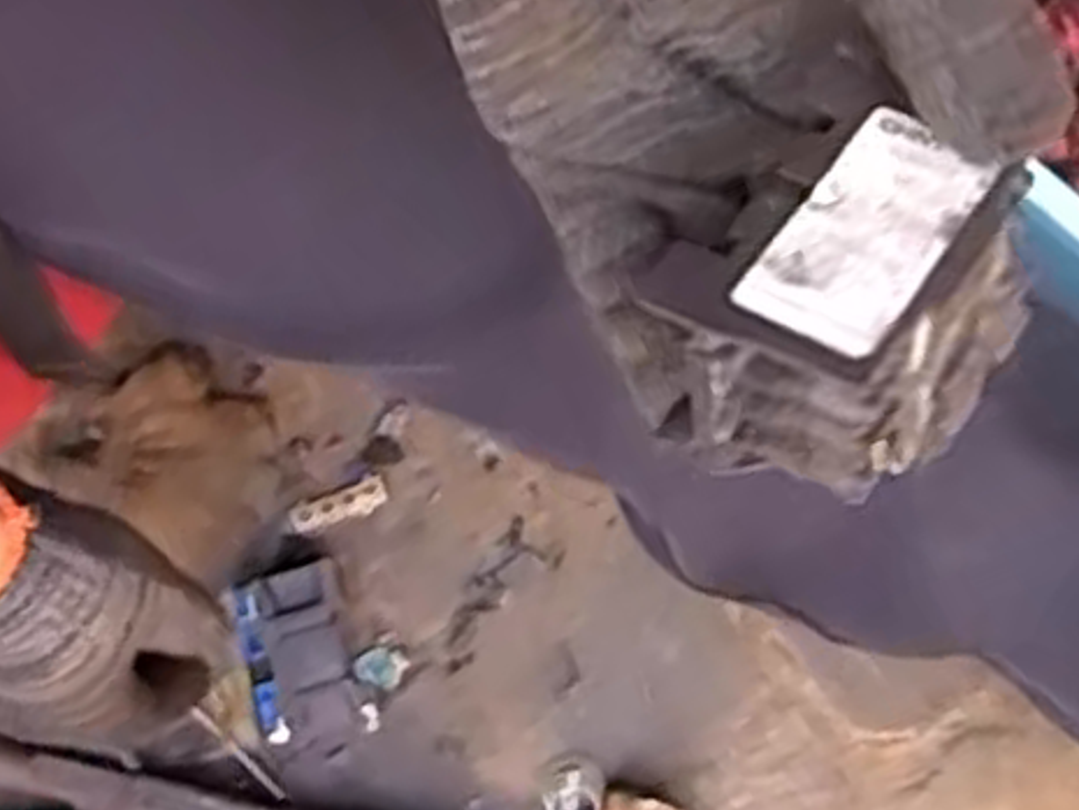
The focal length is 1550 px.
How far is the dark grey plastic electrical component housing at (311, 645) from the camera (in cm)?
65.8
